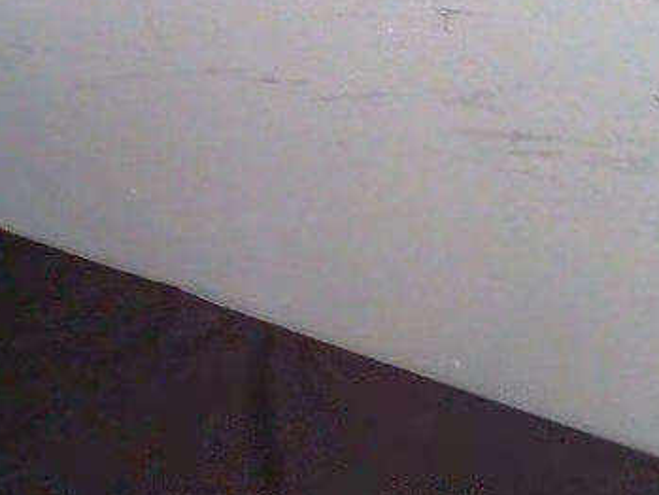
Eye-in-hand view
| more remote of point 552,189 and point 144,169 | point 144,169 |
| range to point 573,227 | 40.0cm |
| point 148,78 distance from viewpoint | 54.3cm |
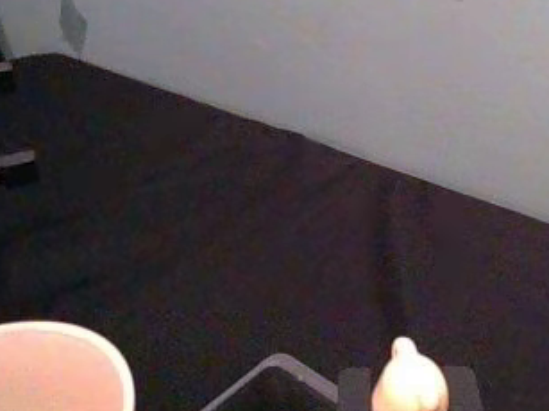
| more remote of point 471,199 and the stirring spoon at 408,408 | point 471,199 |
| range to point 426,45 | 47.2cm |
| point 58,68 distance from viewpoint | 84.9cm |
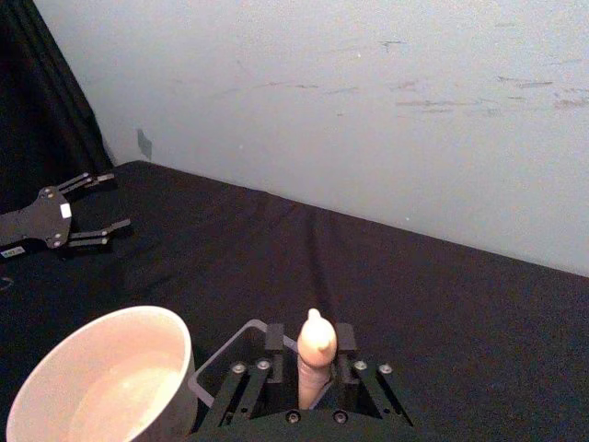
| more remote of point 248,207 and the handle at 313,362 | point 248,207 |
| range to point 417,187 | 42.5cm |
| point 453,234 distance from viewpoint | 42.6cm |
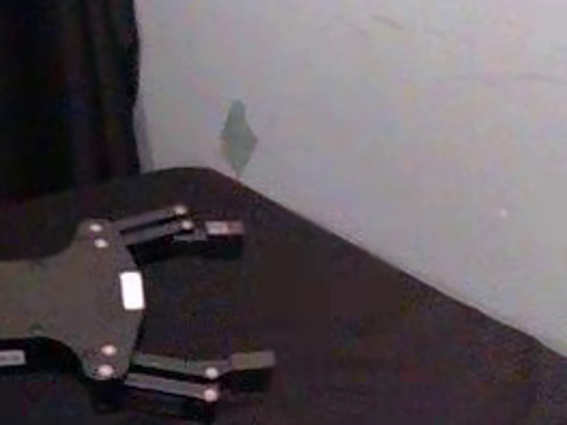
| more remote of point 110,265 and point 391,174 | point 391,174 |
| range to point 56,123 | 97.3cm |
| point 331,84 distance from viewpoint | 68.2cm |
